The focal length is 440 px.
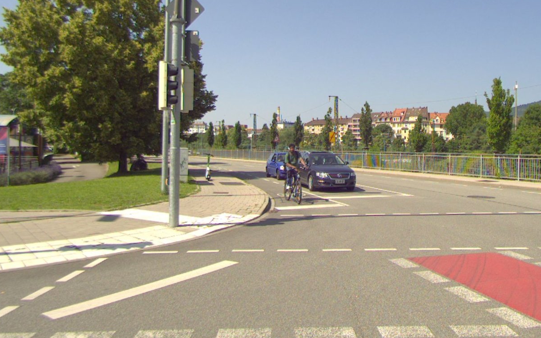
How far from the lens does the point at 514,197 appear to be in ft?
42.2

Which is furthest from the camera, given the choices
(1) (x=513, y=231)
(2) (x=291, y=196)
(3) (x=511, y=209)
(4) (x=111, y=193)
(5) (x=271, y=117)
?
(5) (x=271, y=117)

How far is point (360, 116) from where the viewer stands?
37101 mm

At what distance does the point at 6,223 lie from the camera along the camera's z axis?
27.5 feet

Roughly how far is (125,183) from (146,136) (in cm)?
891

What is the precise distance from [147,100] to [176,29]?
1517 centimetres

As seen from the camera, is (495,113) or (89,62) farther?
(495,113)

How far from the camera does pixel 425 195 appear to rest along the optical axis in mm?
13572

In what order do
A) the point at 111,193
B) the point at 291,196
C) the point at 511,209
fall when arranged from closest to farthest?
the point at 511,209
the point at 111,193
the point at 291,196

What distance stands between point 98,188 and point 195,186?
9.87ft

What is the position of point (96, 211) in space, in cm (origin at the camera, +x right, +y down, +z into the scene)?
(-360, 85, 969)

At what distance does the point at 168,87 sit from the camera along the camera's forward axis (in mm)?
8792

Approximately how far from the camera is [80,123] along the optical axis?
21.3 m

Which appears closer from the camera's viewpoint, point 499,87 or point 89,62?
point 89,62

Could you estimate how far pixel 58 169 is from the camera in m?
33.8

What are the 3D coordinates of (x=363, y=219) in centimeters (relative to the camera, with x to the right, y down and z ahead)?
(202, 105, 949)

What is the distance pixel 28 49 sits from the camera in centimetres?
2290

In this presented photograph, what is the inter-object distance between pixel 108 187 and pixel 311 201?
5.98m

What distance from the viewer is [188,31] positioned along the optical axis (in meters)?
9.13

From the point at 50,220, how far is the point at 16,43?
723 inches

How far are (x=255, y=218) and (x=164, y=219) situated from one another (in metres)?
1.87

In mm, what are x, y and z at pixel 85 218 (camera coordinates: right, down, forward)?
(-3483, 905, 8874)

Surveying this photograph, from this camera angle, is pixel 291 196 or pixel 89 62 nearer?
pixel 291 196
